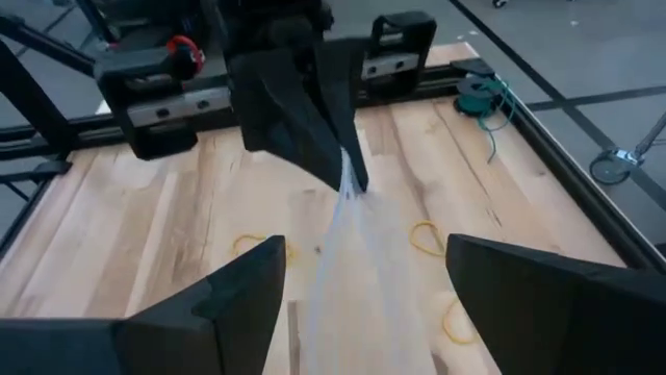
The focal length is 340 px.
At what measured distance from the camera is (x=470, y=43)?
90.98 inches

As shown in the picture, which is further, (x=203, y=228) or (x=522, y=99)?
(x=522, y=99)

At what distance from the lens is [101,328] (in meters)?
0.04

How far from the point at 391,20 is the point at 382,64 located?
0.03 m

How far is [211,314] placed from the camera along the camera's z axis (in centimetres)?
6.1

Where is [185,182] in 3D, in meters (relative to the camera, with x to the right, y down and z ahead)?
(-0.219, -0.009, 0.494)

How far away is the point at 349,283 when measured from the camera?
365 millimetres

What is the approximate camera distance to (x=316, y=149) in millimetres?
157

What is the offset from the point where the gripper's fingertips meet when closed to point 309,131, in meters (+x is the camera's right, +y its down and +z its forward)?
(-0.022, -0.045, 0.047)

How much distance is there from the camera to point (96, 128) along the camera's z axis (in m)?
0.58

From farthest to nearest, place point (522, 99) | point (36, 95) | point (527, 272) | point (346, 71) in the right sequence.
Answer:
point (522, 99) → point (36, 95) → point (346, 71) → point (527, 272)

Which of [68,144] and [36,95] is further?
[68,144]

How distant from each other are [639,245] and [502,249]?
390 mm

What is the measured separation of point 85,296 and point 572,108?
2.08 metres

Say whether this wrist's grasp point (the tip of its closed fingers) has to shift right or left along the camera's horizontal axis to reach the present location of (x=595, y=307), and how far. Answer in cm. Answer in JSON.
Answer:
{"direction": "right", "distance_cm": 3.3}

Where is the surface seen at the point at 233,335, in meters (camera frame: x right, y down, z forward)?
(-0.021, 0.030, 0.069)

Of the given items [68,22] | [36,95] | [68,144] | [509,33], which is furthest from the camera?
[68,22]

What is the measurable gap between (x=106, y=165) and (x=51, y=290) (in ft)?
0.72

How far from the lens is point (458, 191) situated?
1.448 feet

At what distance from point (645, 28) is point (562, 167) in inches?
107.79

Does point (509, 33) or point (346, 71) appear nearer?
point (346, 71)

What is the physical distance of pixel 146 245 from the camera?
421mm

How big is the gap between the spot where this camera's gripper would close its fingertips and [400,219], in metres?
0.32

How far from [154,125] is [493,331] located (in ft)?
0.59

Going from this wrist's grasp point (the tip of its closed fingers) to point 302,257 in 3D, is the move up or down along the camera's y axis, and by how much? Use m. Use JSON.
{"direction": "down", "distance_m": 0.061}

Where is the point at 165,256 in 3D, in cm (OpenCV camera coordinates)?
(-20.5, 8.2, 40.8)

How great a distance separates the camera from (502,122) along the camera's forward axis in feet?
1.73
